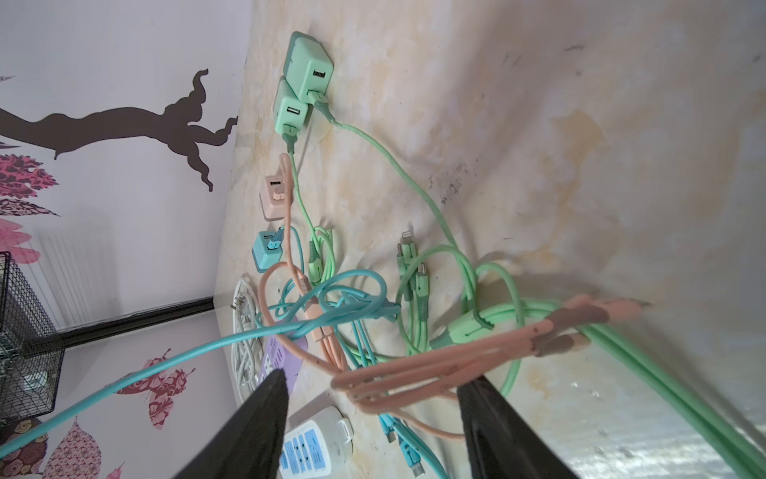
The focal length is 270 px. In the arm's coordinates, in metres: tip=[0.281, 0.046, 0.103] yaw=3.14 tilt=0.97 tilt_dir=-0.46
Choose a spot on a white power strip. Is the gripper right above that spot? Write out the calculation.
White power strip: pixel (317, 450)
Going straight down, the gripper lands at: (485, 319)
Error right in the picture ≈ -0.167 m
Error up in the picture ≈ -0.183 m
Picture right, in the arm's axes = (cos(yaw), sin(yaw)) = (cos(3.14), sin(3.14)) = (-1.000, 0.002)
Picture up, in the arm's axes = (-sin(yaw), cos(yaw)) = (-0.002, -1.000)
Move = error right × picture right + error up × picture up = -0.167 × (-1.000, 0.002) + (-0.183) × (-0.002, -1.000) = (0.167, 0.183) m
Goal = tip + move = (0.281, 0.046) + (0.167, 0.183) = (0.448, 0.229) m
Length of the move = √(0.167² + 0.183²) = 0.248 m
Lined up (within 0.02 m)? 0.248 ≥ 0.02, so no
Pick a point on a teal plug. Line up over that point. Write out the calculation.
Teal plug: pixel (307, 68)
Going straight down, the gripper lands at: (485, 319)
Error right in the picture ≈ -0.157 m
Error up in the picture ≈ 0.166 m
Picture right, in the arm's axes = (cos(yaw), sin(yaw)) = (cos(3.14), sin(3.14)) = (-1.000, 0.002)
Picture up, in the arm's axes = (-sin(yaw), cos(yaw)) = (-0.002, -1.000)
Move = error right × picture right + error up × picture up = -0.157 × (-1.000, 0.002) + 0.166 × (-0.002, -1.000) = (0.157, -0.166) m
Goal = tip + move = (0.281, 0.046) + (0.157, -0.166) = (0.438, -0.120) m
Length of the move = √(0.157² + (-0.166)²) = 0.228 m
Already lined up (within 0.02 m)? 0.228 ≥ 0.02, so no
